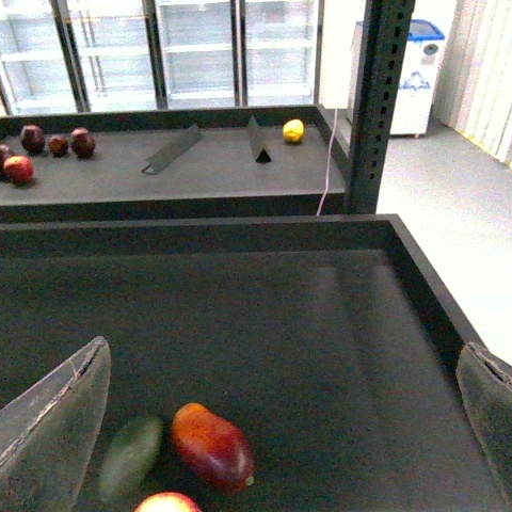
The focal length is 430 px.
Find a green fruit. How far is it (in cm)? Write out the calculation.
Location: (133, 452)
Opposite edges: (108, 449), (150, 470)
Apparent size = sqrt((150 - 108)**2 + (470 - 449)**2) = 47 px
Actual size ~ 5.2 cm
Distance = focal length * actual size / apparent size = 430 * 5.2 / 47 = 47.6 cm
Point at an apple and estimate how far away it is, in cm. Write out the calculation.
Location: (17, 165)
Opposite edges: (19, 156), (19, 184)
Apparent size = 184 - 156 = 28 px
Actual size ~ 7.9 cm
Distance = focal length * actual size / apparent size = 430 * 7.9 / 28 = 121.3 cm
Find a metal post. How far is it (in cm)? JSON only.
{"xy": [387, 16], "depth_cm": 65.4}
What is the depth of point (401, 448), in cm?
50.9
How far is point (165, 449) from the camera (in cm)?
50.4
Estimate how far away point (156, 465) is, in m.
0.486
